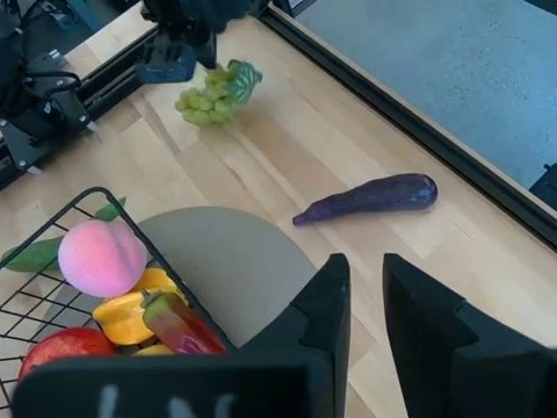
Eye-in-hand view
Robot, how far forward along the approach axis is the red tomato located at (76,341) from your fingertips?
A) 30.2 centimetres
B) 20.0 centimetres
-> B)
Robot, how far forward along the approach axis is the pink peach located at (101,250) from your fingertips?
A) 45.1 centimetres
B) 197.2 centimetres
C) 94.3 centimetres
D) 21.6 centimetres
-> D)
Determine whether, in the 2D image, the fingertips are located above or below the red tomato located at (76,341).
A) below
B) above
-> B)
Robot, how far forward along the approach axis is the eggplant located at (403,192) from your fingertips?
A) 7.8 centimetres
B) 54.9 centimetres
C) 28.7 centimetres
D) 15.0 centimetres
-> C)
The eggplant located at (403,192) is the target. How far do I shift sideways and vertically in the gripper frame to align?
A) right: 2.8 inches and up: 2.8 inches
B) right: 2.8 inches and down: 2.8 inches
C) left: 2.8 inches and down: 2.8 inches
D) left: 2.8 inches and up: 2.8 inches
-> B)
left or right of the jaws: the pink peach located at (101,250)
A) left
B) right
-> A)
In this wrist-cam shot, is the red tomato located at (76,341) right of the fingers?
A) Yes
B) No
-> B)
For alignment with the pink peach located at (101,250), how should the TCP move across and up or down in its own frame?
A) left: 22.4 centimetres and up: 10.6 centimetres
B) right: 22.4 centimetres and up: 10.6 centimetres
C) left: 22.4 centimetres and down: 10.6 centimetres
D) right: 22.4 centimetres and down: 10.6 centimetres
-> C)
